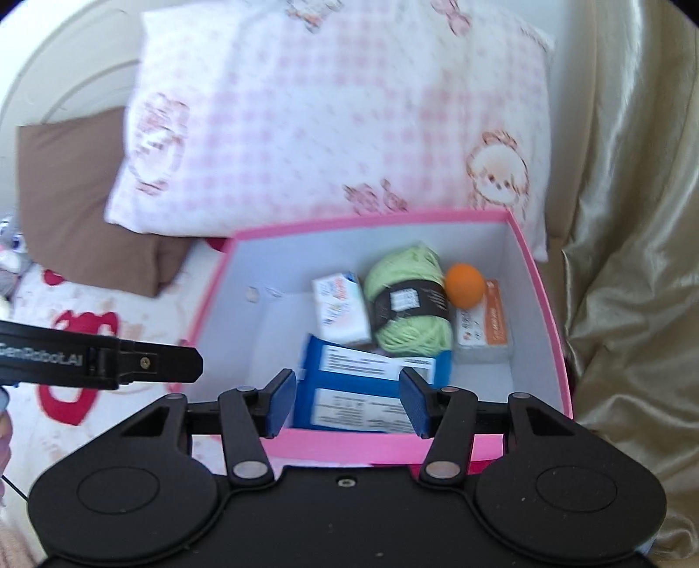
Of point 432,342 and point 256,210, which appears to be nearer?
point 432,342

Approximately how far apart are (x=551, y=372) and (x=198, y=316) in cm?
28.5

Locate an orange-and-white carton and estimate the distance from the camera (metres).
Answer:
(482, 328), 0.286 metres

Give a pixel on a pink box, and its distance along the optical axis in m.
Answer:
[542,301], 0.212 m

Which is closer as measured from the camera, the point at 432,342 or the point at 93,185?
the point at 432,342

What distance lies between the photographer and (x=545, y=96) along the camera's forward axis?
32.1 centimetres

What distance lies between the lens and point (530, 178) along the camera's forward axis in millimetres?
359

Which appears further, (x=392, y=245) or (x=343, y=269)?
(x=343, y=269)

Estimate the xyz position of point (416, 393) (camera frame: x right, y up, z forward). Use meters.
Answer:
(0.024, -0.031, 0.105)

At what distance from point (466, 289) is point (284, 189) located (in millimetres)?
256

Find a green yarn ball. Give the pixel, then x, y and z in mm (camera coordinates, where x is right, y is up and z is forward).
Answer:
(408, 306), at (52, -2, 270)

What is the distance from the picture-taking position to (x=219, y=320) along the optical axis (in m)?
0.29

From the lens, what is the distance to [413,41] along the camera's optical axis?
1.005 ft

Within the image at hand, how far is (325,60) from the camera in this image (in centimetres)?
32.7

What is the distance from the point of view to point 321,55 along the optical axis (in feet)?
1.06

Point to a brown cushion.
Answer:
[70, 192]

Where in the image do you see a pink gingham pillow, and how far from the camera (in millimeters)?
(331,114), 358 millimeters

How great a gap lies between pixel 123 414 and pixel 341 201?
0.40 m

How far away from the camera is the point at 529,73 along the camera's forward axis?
12.11 inches

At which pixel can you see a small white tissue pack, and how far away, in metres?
(338, 306), 0.304 metres

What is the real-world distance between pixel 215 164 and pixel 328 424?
34.3cm

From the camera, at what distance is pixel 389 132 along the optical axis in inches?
14.09

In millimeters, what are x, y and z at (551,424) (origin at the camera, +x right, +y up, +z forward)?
(55, -33, 70)
